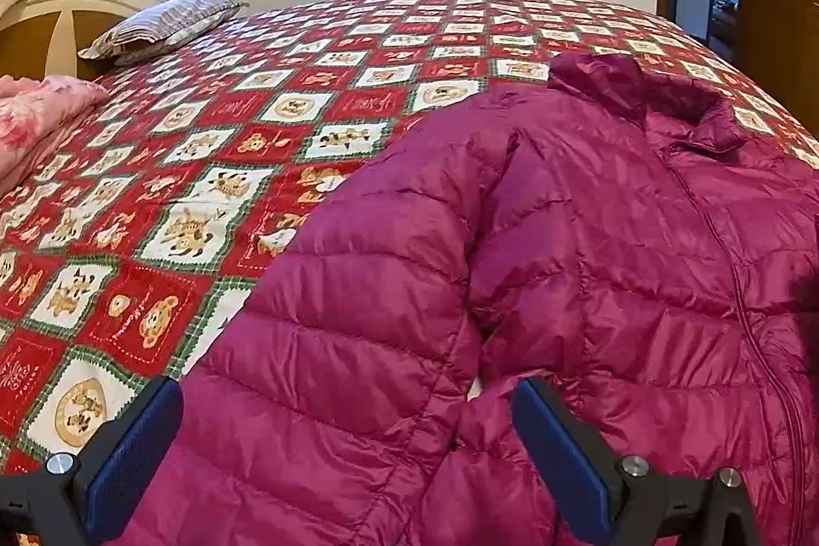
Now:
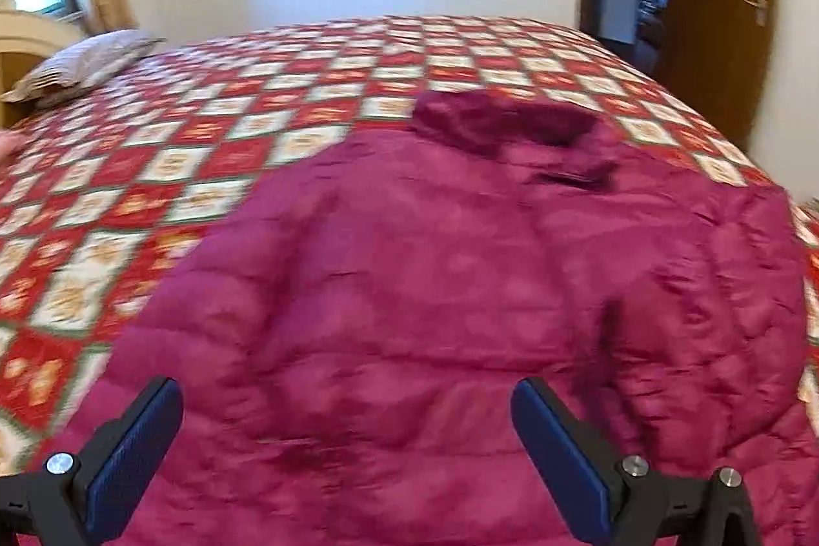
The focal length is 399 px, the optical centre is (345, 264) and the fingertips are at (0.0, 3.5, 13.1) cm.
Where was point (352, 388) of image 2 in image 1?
[588, 313]
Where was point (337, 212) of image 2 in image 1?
[522, 148]
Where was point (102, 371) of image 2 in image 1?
[241, 307]
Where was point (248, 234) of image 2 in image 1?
[436, 159]
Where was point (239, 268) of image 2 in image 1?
[435, 192]
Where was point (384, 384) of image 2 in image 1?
[614, 311]
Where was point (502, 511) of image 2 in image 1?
[709, 448]
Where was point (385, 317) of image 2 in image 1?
[601, 248]
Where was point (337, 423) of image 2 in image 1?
[580, 349]
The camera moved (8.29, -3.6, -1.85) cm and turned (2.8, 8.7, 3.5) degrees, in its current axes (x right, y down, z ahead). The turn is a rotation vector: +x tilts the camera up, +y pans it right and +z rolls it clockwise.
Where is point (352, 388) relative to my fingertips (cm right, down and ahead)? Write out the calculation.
Match in image 1: (588, 313)
Lens distortion: too large to triangulate
Depth by eye ≈ 18.7 cm
Right of the camera ≈ 0.3 cm
Down from the camera ≈ 6.0 cm
From the fingertips = (right, down, depth) − fingertips = (0.3, 6.0, 18.7) − (0.0, 3.5, 13.1) = (0.3, 2.5, 5.6) cm
Between the fingers? no
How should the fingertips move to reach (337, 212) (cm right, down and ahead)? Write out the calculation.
Match in image 1: (522, 148)
Lens distortion: too large to triangulate
Depth by eye ≈ 26.6 cm
Right of the camera = (x − centre x) × depth / focal length = (337 − 345) × 26.6 / 399 = -0.5 cm
Down from the camera = (y − centre y) × depth / focal length = (212 − 264) × 26.6 / 399 = -3.5 cm
From the fingertips = (right, down, depth) − fingertips = (-0.5, -3.5, 26.6) − (0.0, 3.5, 13.1) = (-0.5, -7.0, 13.5) cm
Between the fingers? no
